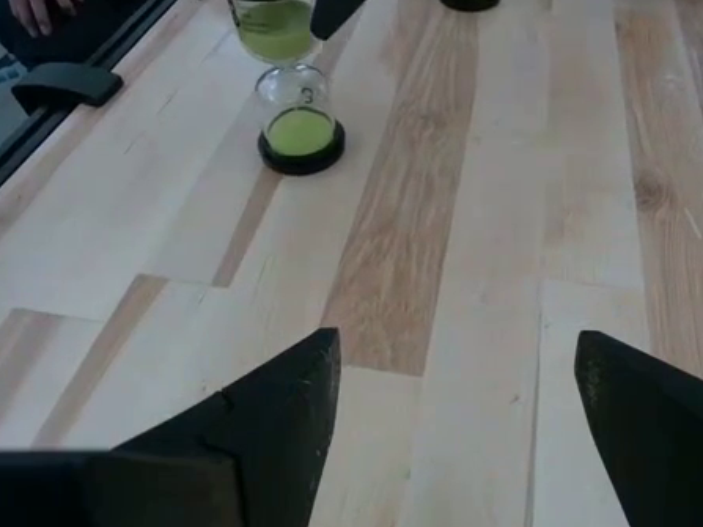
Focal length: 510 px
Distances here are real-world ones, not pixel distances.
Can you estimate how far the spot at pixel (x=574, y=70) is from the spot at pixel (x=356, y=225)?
The distance is about 18.2 cm.
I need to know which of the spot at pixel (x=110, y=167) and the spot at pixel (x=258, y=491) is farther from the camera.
the spot at pixel (x=110, y=167)
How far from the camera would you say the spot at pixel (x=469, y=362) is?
Approximately 19.5 cm.
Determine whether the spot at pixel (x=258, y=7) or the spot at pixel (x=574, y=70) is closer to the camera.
It's the spot at pixel (x=258, y=7).
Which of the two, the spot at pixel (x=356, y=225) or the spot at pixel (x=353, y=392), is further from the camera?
Farther: the spot at pixel (x=356, y=225)
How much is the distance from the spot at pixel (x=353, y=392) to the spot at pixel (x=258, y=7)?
roughly 15.1 cm
